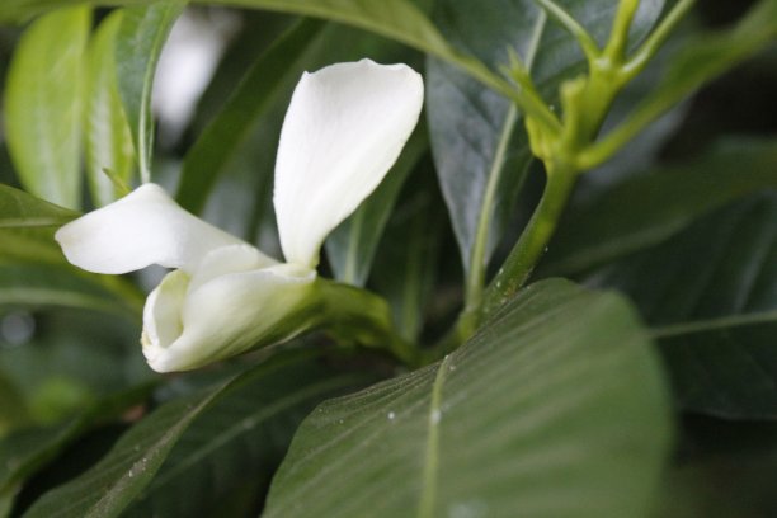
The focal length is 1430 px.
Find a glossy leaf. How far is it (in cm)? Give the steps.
Pixel: (106, 119)
Edge pixels: (103, 20), (108, 201)
Span in the image = √((108 - 103)² + (201 - 20)²) = 181 px
Real span ≈ 4.0 cm
Depth = focal length · real span / span in the image = 1430 · 4.0 / 181 = 31.6 cm
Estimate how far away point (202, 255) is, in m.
0.247
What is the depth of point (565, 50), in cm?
30.2
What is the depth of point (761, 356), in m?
0.317
